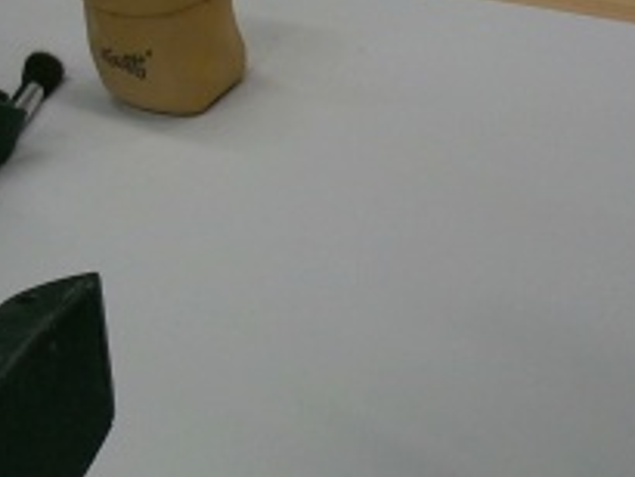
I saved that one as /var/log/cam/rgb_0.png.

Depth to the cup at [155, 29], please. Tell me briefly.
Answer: 33.9 centimeters or so.
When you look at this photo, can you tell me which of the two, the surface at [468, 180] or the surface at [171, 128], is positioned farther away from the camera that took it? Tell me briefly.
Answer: That's the surface at [171, 128].
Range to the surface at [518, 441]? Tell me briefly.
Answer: Estimated at 20.3 centimeters.
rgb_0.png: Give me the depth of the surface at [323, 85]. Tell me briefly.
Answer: I'd say 38.0 centimeters.
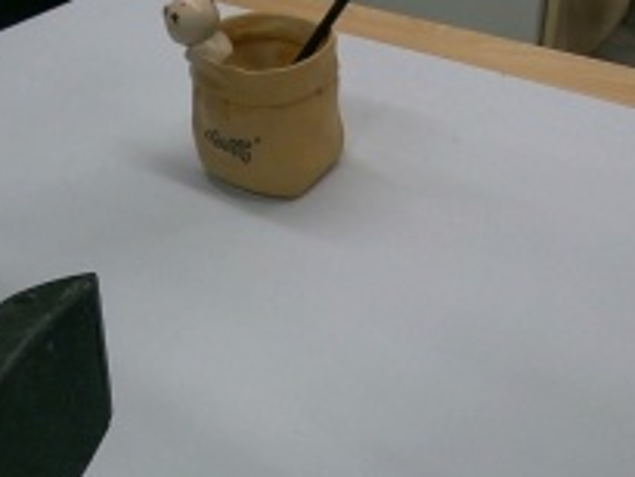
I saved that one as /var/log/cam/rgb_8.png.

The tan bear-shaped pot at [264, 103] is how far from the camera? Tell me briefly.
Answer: Its depth is about 33.5 centimeters.
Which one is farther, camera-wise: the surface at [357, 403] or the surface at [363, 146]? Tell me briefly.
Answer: Looks like the surface at [363, 146].
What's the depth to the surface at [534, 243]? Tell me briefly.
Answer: It's about 33.0 centimeters away.
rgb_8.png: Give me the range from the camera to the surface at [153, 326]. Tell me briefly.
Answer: About 30.7 centimeters.
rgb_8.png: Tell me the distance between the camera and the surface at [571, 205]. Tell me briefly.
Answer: It's roughly 35.0 centimeters from the lens.
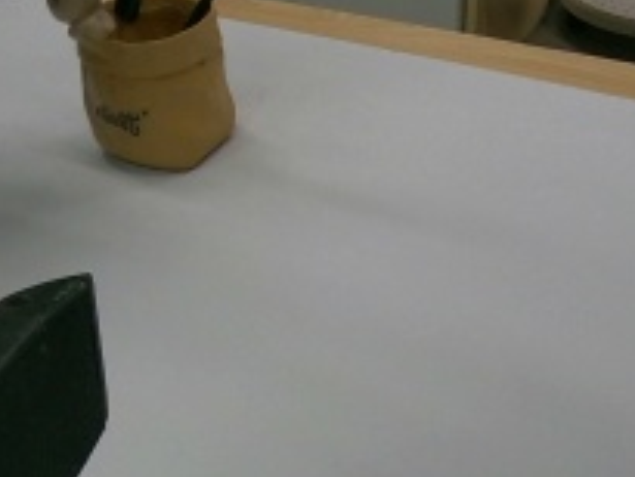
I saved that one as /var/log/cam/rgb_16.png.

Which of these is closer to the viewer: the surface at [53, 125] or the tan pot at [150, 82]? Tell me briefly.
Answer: The tan pot at [150, 82], by the look of it.
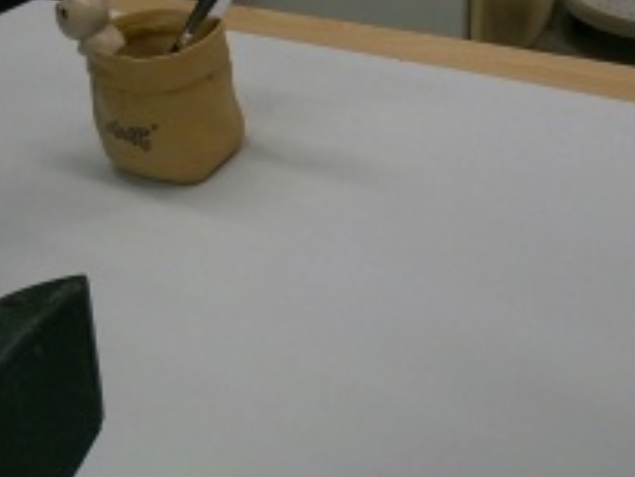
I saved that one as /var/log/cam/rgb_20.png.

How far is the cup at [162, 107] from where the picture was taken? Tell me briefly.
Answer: About 35.7 centimeters.
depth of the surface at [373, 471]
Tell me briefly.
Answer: I'd say 23.1 centimeters.
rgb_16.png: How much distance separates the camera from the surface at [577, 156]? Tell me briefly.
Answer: The depth is 36.8 centimeters.
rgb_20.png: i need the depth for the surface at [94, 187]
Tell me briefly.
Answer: I'd say 39.6 centimeters.
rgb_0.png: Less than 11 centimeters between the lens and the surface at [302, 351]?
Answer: no
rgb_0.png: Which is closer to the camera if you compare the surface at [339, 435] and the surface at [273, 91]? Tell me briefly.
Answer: The surface at [339, 435], by the look of it.
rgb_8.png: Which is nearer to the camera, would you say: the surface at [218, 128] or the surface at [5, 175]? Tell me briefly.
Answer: The surface at [218, 128] is closer.
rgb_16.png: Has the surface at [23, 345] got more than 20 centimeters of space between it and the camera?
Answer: no
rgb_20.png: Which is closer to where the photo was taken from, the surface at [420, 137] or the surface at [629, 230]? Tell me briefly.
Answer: The surface at [629, 230], I think.
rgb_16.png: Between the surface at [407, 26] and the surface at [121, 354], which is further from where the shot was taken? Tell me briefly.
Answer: The surface at [407, 26] is the more distant one.
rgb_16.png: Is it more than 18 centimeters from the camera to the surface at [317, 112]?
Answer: yes
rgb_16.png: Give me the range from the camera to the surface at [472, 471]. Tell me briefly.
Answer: It's 22.5 centimeters away.
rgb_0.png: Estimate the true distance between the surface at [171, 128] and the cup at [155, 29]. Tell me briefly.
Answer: About 5.2 centimeters, straight-line.
